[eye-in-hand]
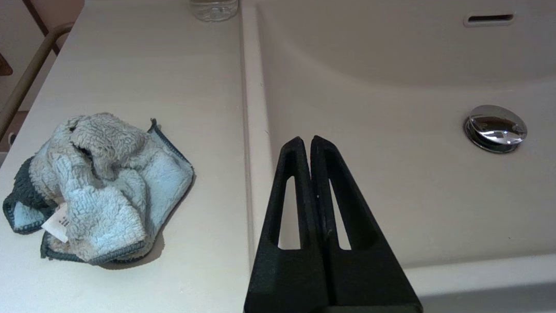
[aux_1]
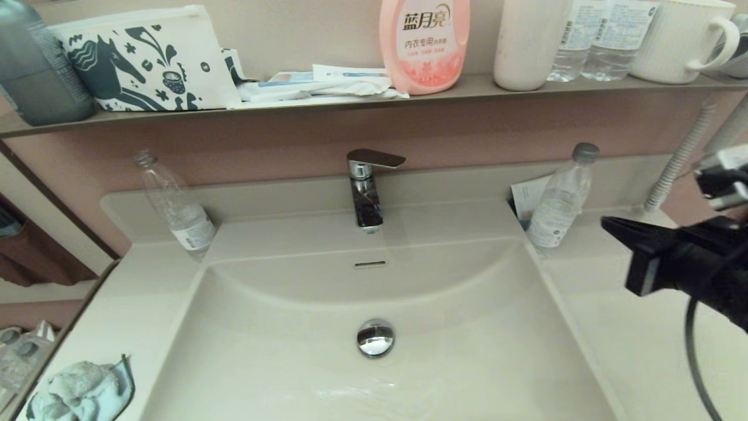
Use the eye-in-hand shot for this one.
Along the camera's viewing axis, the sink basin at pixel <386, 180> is 34 centimetres out.
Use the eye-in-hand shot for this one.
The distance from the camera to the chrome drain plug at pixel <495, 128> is 39 centimetres.
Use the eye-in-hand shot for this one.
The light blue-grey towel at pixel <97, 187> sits 23 centimetres from the camera.
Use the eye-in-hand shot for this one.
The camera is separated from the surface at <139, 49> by 42 centimetres.
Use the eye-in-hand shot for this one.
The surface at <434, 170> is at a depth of 35 centimetres.
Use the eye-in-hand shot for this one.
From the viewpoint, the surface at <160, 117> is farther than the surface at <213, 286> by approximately 11 centimetres.
